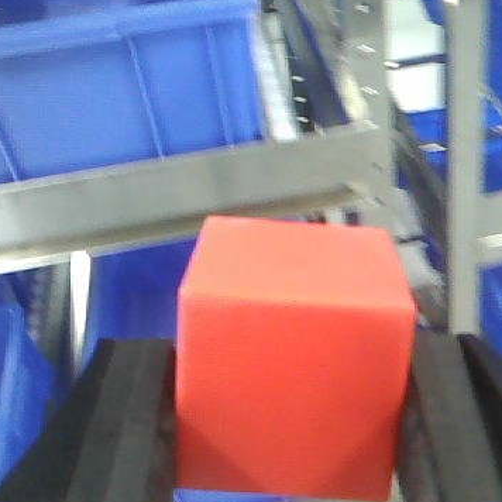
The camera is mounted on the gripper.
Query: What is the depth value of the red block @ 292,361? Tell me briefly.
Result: The red block @ 292,361 lies at roughly 4.0 in from the camera.
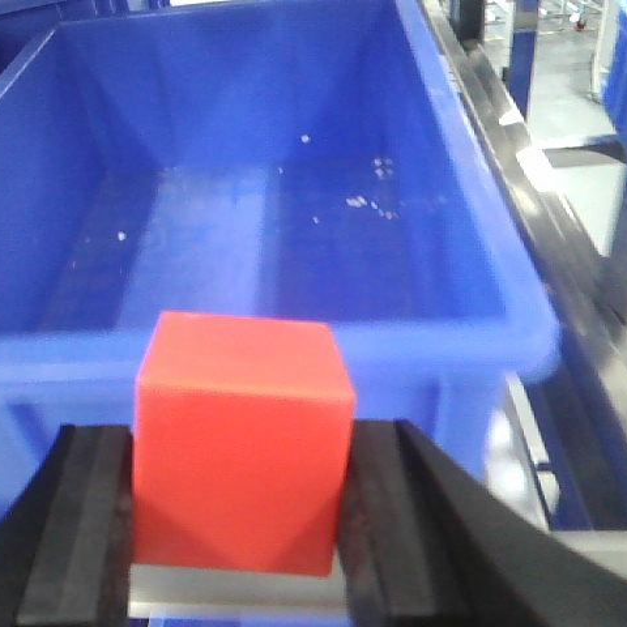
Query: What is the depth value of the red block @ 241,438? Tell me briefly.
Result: The red block @ 241,438 lies at roughly 3.9 in from the camera.
